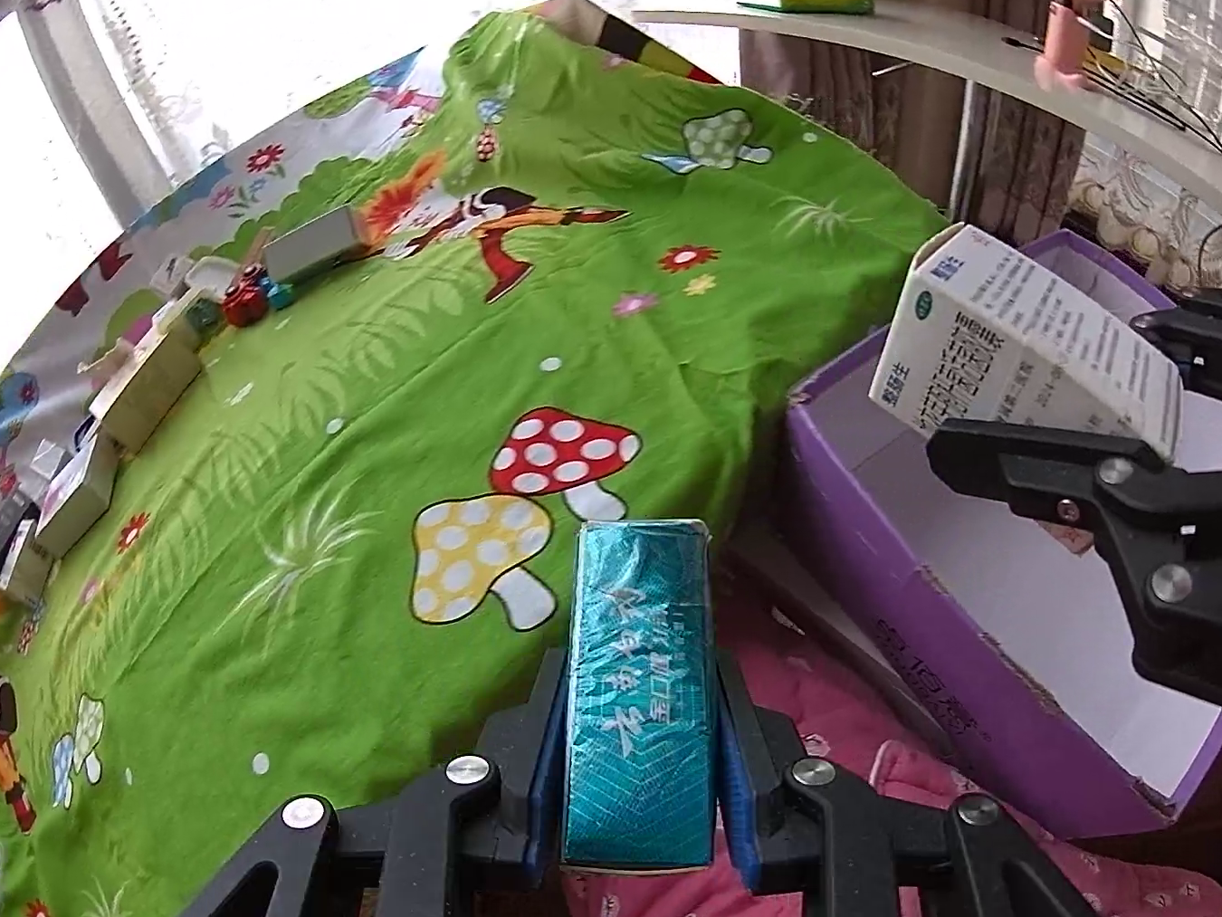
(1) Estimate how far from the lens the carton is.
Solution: 19.5 centimetres
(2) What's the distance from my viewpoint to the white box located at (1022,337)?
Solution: 8.9 centimetres
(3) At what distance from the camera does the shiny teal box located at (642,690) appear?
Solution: 9.3 centimetres
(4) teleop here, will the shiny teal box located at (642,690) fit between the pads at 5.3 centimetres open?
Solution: Yep
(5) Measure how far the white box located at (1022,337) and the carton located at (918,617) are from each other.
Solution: 13.4 centimetres
